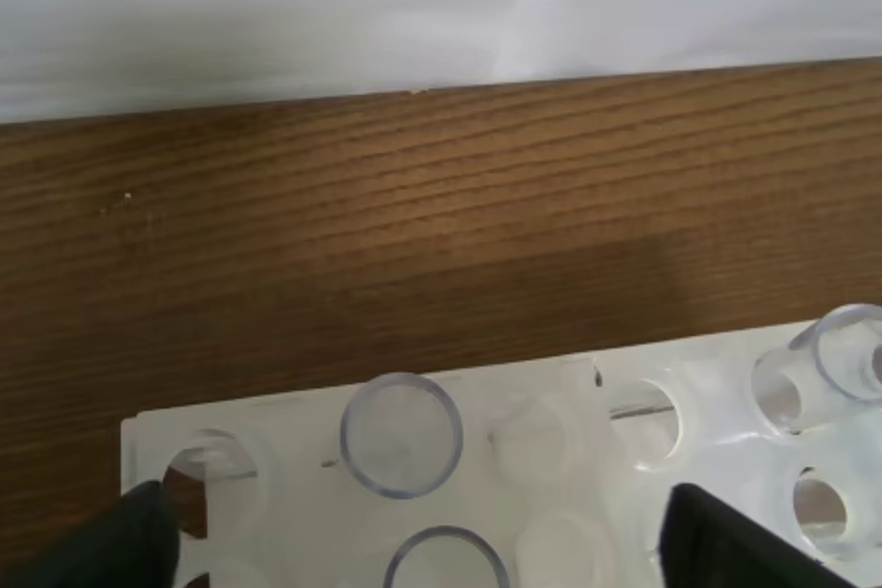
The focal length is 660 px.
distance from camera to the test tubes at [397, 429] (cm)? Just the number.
12.7
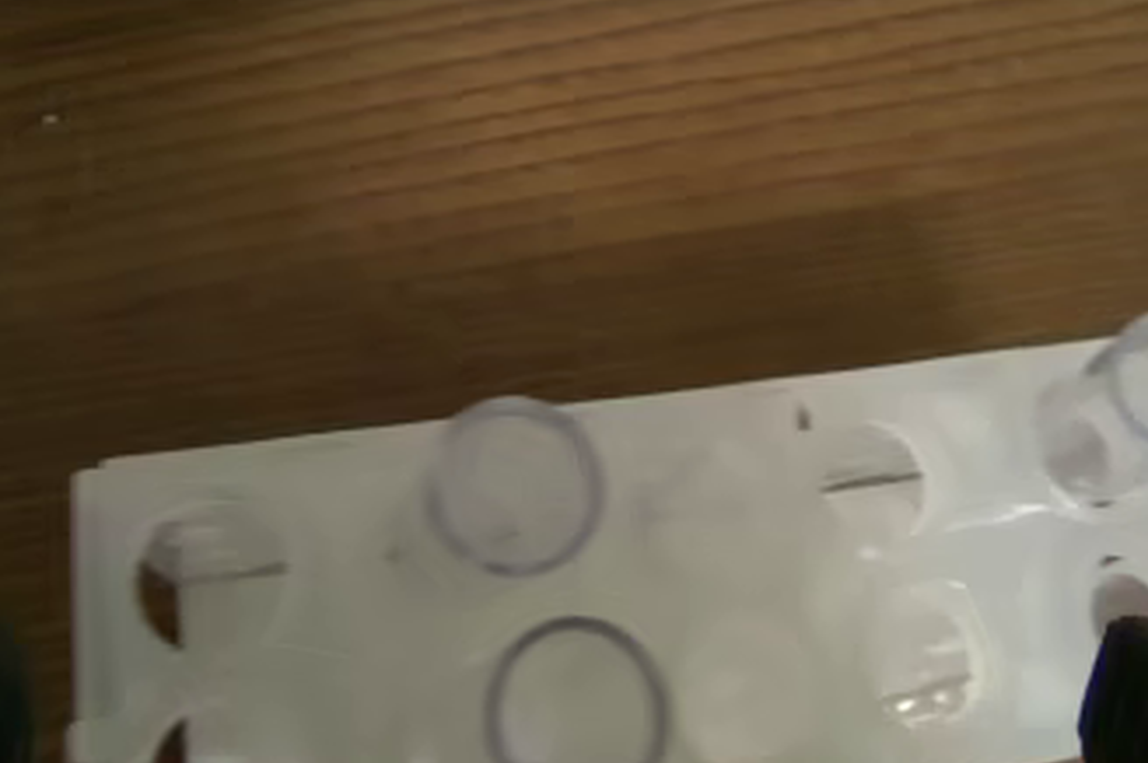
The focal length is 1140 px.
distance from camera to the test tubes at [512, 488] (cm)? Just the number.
14.4
